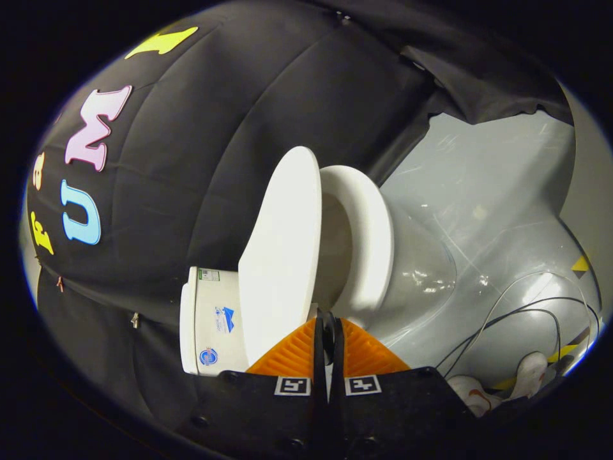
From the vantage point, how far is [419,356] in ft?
1.458

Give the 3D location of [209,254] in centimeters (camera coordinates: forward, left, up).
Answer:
(82.3, 41.8, -11.5)

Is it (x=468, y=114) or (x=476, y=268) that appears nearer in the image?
(x=476, y=268)

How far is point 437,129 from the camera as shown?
2.248 feet

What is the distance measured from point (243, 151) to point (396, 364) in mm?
685

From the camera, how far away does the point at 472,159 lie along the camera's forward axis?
53.0 cm

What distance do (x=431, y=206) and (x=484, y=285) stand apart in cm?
35.3

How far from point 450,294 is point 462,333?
0.465 feet

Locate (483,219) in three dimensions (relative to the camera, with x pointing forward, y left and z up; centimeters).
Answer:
(45.9, -51.9, 4.4)

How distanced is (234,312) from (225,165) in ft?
1.657

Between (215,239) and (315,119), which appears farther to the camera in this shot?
(215,239)

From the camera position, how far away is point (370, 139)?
0.686m

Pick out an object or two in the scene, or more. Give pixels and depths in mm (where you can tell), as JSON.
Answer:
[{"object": "floor", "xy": [489, 191], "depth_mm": 459}, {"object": "tank", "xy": [211, 322], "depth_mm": 437}, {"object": "toilet lid", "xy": [284, 255]}, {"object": "seat", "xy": [369, 243]}]

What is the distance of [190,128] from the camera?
49.4cm

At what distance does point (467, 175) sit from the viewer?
0.536 m

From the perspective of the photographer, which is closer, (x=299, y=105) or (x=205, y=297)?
(x=205, y=297)

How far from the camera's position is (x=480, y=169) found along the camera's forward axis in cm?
49.7

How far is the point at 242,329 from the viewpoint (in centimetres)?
46.2
